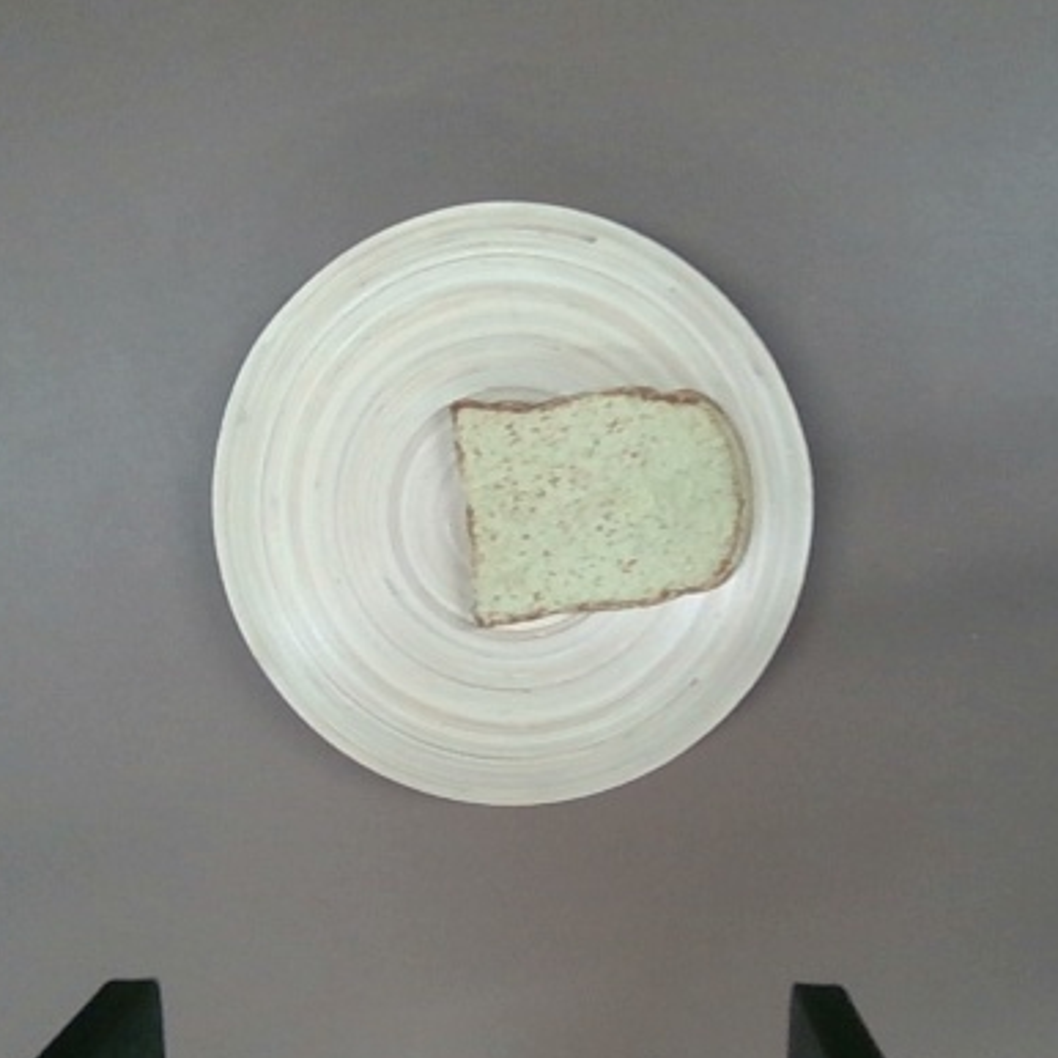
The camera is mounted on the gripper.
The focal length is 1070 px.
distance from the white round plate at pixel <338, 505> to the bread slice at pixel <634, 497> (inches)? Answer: 6.2
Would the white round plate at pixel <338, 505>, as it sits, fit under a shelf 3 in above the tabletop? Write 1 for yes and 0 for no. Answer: 1
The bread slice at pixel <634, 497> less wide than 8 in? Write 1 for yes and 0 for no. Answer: 1
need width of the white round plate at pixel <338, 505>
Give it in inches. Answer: 11.9
